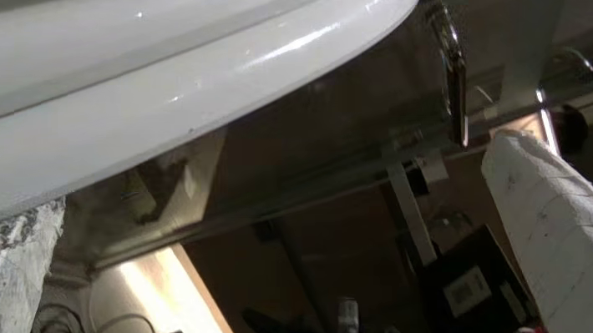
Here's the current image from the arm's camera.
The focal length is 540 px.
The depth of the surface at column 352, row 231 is 139.8 centimeters.
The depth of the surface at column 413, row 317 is 139.0 centimeters.
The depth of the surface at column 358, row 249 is 141.5 centimeters.
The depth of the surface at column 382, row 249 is 141.0 centimeters.
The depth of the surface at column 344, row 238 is 140.5 centimeters.
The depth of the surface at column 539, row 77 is 101.0 centimeters.
